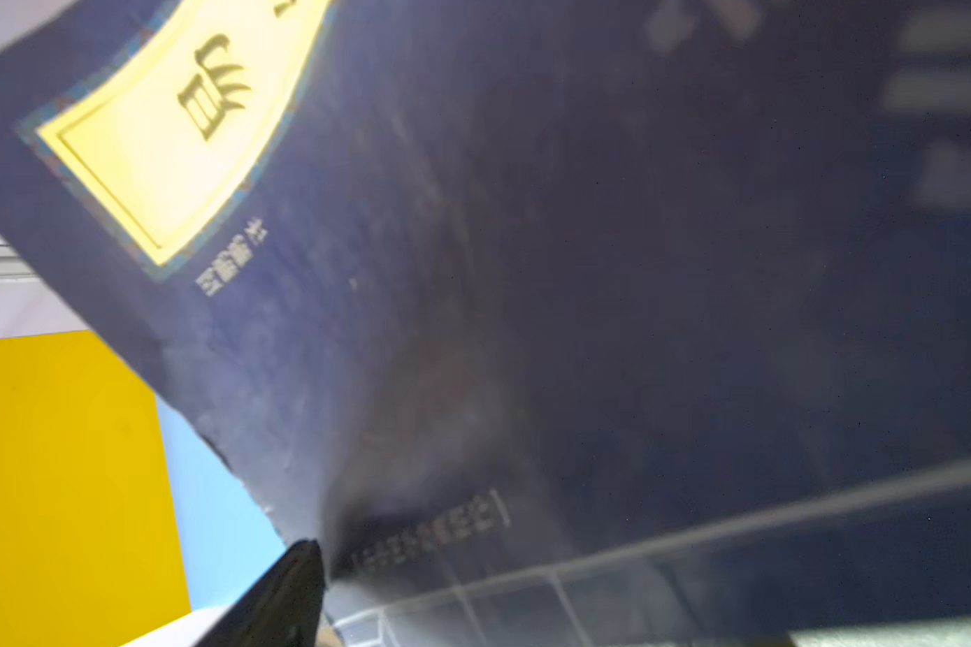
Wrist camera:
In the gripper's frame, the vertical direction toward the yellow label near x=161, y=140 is up.
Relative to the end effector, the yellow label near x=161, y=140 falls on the left.
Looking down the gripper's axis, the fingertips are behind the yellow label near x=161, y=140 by 3.6 centimeters.
